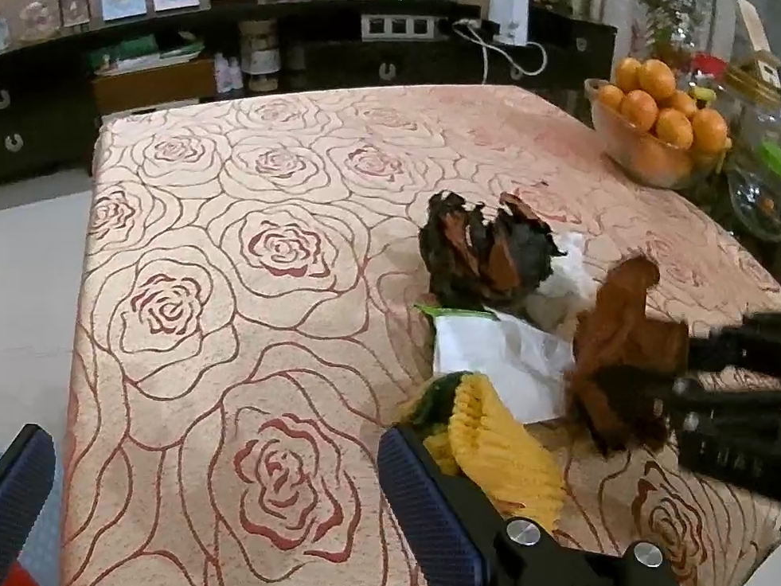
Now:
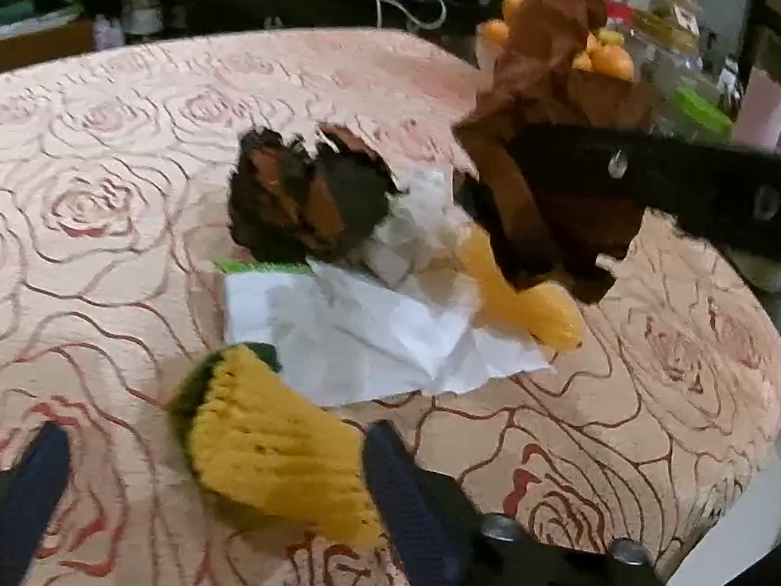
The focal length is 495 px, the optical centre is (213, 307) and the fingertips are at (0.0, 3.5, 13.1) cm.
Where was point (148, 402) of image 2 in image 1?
[369, 420]
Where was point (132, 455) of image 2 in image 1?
[360, 463]
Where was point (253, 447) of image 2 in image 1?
[496, 451]
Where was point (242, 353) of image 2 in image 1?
[476, 378]
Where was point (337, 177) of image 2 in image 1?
[515, 240]
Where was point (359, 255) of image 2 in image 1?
[522, 305]
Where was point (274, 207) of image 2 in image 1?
[458, 261]
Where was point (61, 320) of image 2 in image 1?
[280, 348]
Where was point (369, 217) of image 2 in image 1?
[537, 275]
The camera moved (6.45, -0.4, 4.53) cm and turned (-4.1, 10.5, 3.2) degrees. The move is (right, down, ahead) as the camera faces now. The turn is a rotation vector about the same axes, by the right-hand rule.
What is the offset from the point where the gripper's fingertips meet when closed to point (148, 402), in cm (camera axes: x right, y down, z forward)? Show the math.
In image 1: (369, 420)
Lens distortion: too large to triangulate
Estimated depth ≈ 20.8 cm
Right of the camera = (x - centre x) · depth / focal length = (148 - 213) · 20.8 / 495 = -2.7 cm
Down from the camera = (y - centre y) · depth / focal length = (402 - 307) · 20.8 / 495 = 4.0 cm
Offset = (right, down, depth) - fingertips = (-2.7, 4.0, 20.8) - (0.0, 3.5, 13.1) = (-2.7, 0.5, 7.7) cm
Would the fingertips close on that exact spot? no
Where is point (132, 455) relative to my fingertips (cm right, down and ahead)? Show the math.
In image 1: (360, 463)
Lens distortion: too large to triangulate
Estimated depth ≈ 19.0 cm
Right of the camera ≈ -3.3 cm
Down from the camera ≈ 5.9 cm
Offset = (right, down, depth) - fingertips = (-3.3, 5.9, 19.0) - (0.0, 3.5, 13.1) = (-3.3, 2.4, 5.9) cm
Would the fingertips close on that exact spot? no
